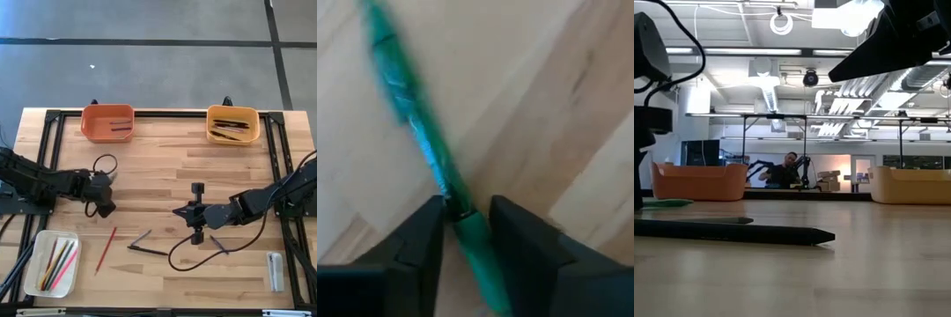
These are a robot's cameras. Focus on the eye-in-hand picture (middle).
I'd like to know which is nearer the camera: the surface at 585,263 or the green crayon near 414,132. surface at 585,263
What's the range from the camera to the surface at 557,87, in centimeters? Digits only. 11.2
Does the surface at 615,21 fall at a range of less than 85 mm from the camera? No
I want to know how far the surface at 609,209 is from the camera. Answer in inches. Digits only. 4.4
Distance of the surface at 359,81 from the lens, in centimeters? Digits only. 10.4
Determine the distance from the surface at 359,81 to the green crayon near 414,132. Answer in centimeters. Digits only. 3.0
